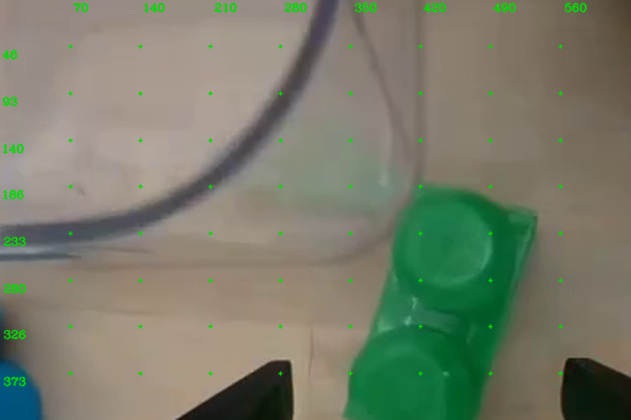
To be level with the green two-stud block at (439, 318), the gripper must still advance 22 mm.
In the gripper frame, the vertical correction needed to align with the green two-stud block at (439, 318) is 3 mm up.
